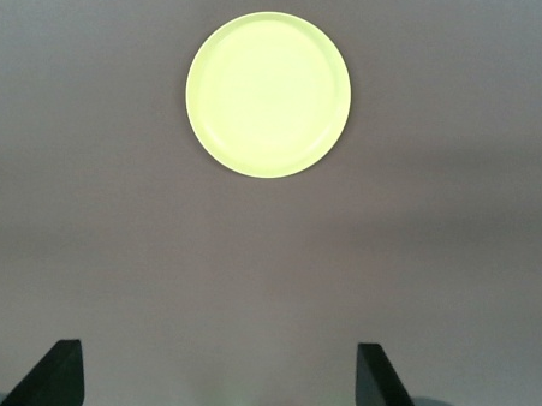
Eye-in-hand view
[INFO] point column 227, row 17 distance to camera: 0.505 m.
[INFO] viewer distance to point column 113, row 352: 0.631 m.
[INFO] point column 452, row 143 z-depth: 0.548 m.
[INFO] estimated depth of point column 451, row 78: 0.526 m.
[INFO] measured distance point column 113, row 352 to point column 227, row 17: 0.459 m.
